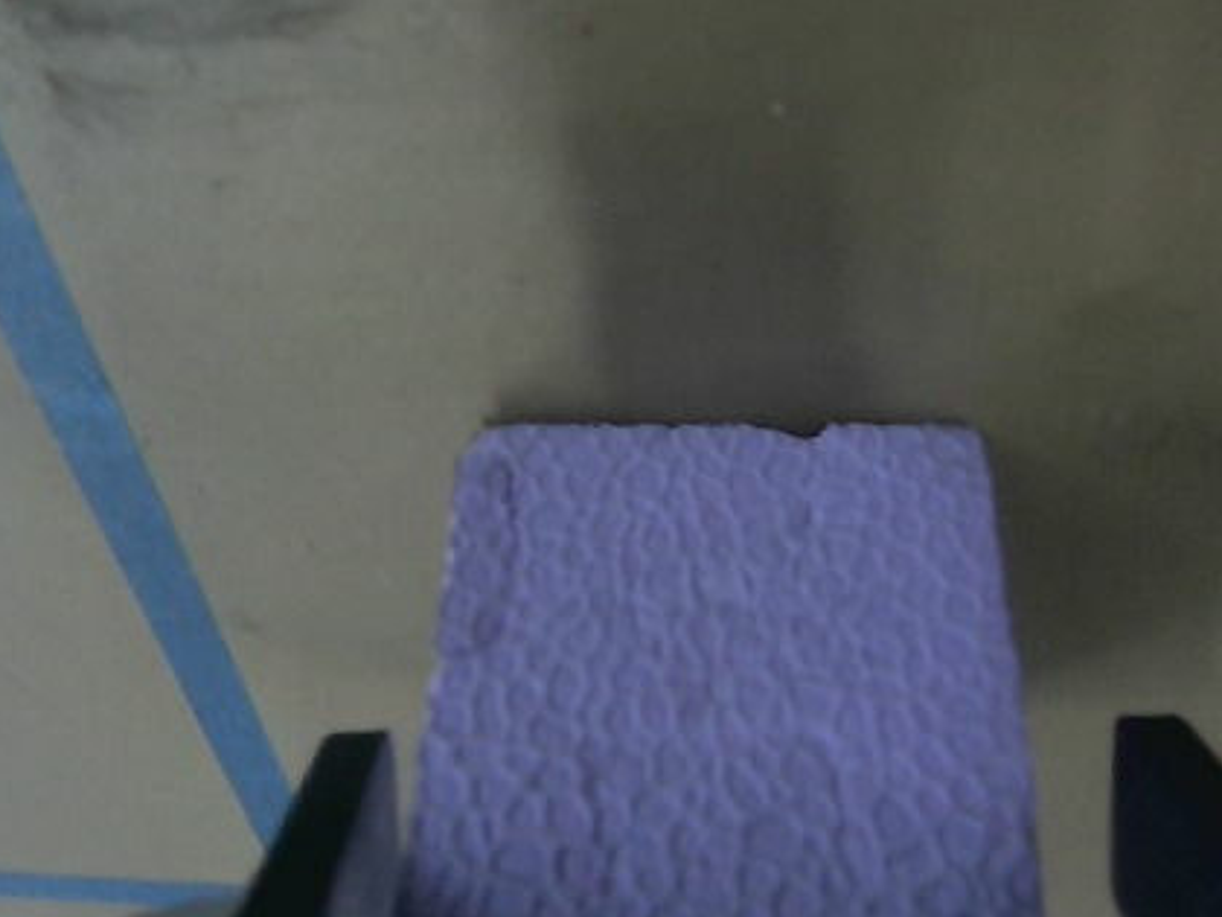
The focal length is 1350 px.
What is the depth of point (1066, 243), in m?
0.14
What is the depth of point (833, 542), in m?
0.14
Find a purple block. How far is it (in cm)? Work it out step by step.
Pixel: (728, 717)
Edges: (433, 681), (1015, 693)
Span in pixels = √((1015 - 433)² + (693 - 681)²) = 582 px
Real span ≈ 5.6 cm
Distance = focal length · real span / span in pixels = 1350 · 5.6 / 582 = 13.0 cm
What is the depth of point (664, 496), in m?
0.15
